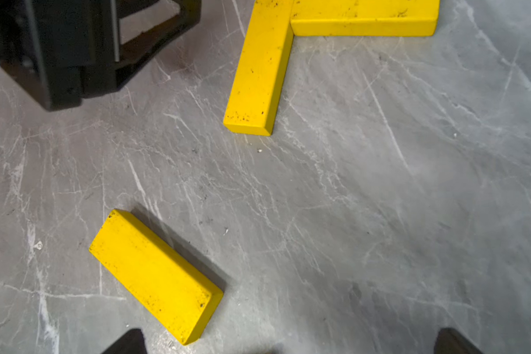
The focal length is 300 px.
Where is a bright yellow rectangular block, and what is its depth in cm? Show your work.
Pixel: (265, 53)
Edges: (239, 60), (285, 70)
Apparent size = √((285 - 239)² + (70 - 60)²) = 47 px
Actual size ≈ 3.2 cm
Distance from the camera = focal length × actual size / apparent size = 300 × 3.2 / 47 = 20.4 cm
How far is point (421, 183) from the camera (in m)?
0.162
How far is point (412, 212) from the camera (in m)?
0.160
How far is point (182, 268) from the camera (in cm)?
17.2
